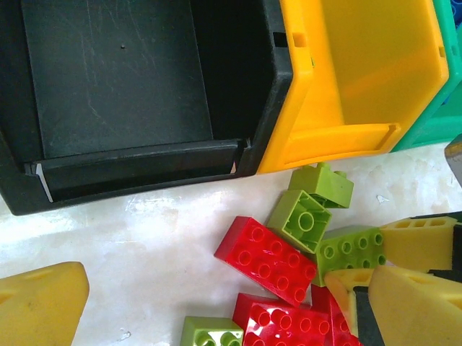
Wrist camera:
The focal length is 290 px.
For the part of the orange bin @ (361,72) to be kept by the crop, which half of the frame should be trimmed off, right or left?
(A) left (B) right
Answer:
A
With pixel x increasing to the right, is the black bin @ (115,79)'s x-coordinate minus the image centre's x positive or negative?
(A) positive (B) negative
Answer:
B
